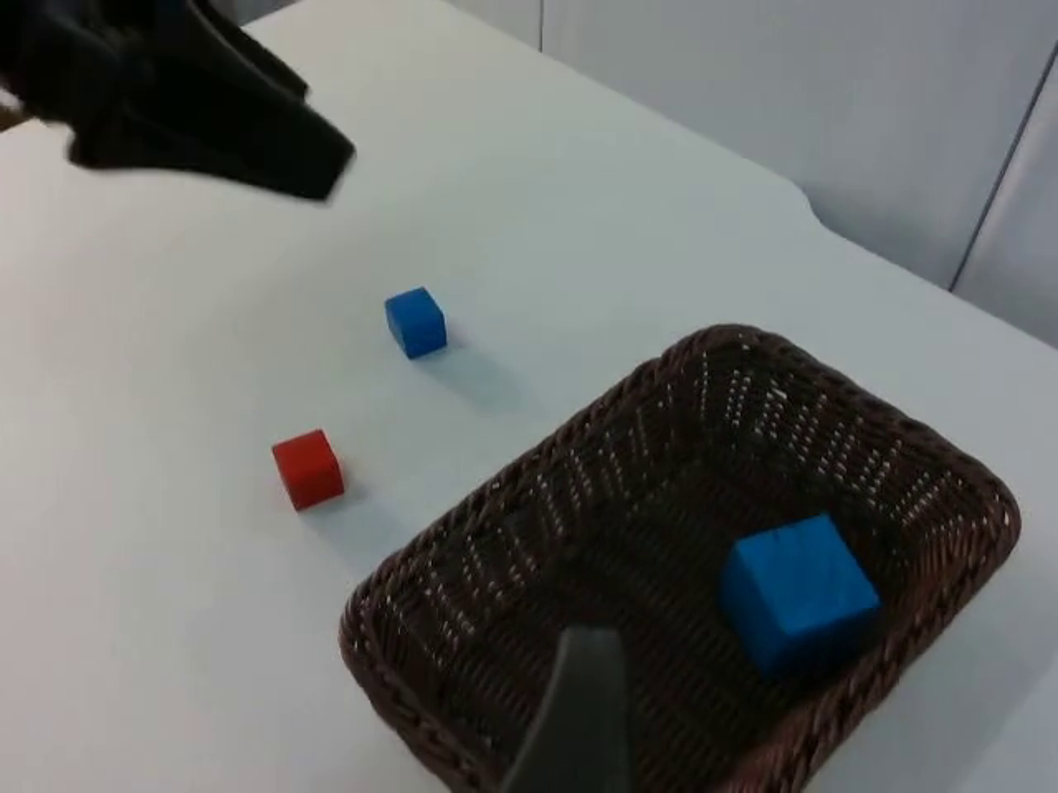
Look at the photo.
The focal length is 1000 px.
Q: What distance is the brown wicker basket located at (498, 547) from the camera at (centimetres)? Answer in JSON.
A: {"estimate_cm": 49.1}
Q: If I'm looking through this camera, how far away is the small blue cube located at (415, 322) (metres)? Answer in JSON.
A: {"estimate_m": 0.621}
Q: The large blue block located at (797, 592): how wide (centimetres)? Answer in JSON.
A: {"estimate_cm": 6.9}
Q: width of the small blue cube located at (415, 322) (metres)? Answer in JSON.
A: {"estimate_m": 0.033}
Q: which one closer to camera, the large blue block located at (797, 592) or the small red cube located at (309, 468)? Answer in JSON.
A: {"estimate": "large blue block"}
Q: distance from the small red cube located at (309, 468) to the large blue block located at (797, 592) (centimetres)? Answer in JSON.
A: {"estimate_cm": 26.0}
